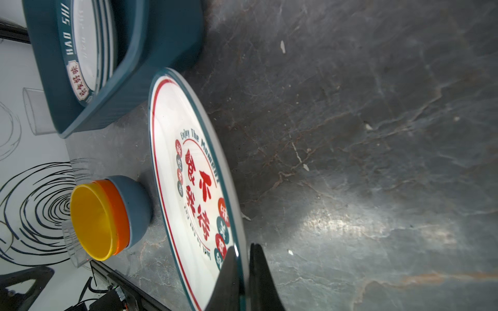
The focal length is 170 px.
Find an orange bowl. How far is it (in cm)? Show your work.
Position in the image: (118, 210)
Edges: (104, 179), (124, 248)
Size in the image = √((124 - 104)² + (248 - 179)²) = 72 px
Physical size ≈ 10.2 cm
Depth = focal length · physical size / size in the image = 170 · 10.2 / 72 = 24.1 cm
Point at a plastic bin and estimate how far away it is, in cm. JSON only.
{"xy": [159, 28], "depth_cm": 12.6}
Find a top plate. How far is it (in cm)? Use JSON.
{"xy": [199, 202], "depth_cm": 15.8}
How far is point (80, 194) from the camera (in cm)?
27.6
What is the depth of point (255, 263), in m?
0.08
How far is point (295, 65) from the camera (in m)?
0.13
